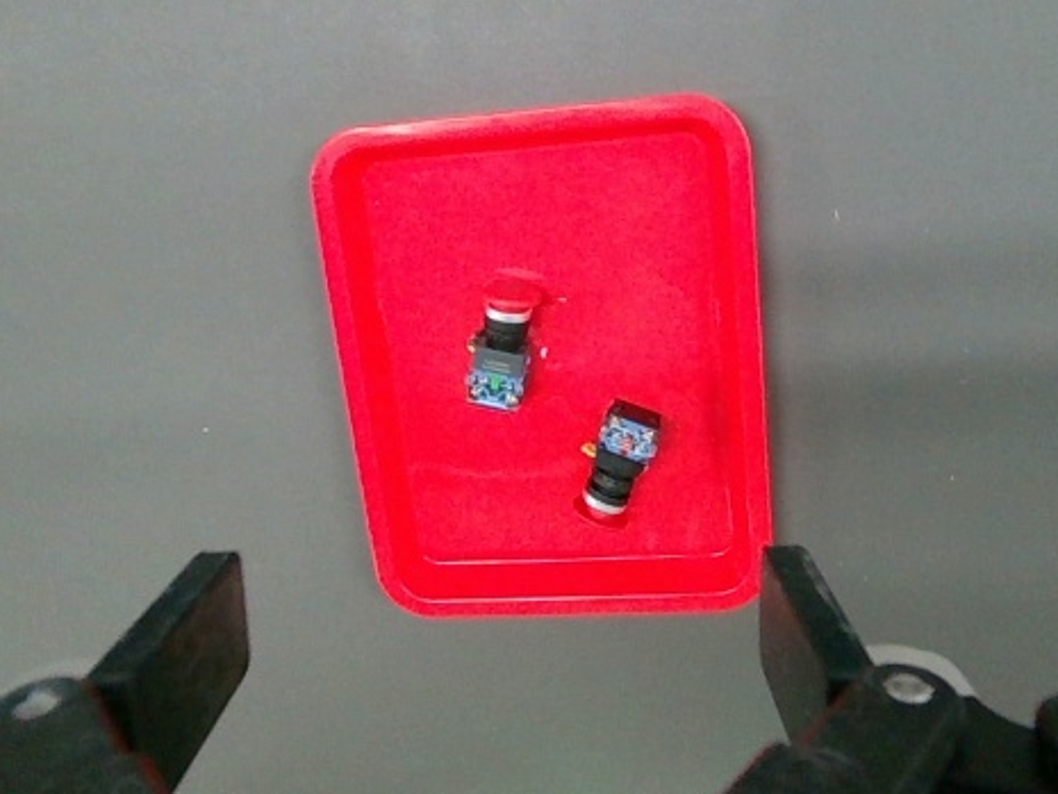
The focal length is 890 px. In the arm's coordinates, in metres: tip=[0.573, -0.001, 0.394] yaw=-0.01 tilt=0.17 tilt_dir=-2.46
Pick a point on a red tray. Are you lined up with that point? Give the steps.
Red tray: at (617, 205)
Spot straight below the gripper: (629, 247)
Offset right in the image ≈ -0.007 m
Offset up in the image ≈ 0.026 m
Image right, in the arm's axes = (cos(yaw), sin(yaw)) = (cos(-0.01), sin(-0.01)) = (1.000, -0.010)
Image up, in the arm's axes = (-sin(yaw), cos(yaw)) = (0.010, 1.000)
Move = offset right · image right + offset up · image up = -0.007 · (1.000, -0.010) + 0.026 · (0.010, 1.000) = (-0.007, 0.026) m
New position = tip + move = (0.573, -0.001) + (-0.007, 0.026) = (0.566, 0.025) m
Distance to move = √((-0.007)² + 0.026²) = 0.027 m
Lined up (within 0.02 m)? 0.027 ≥ 0.02, so no
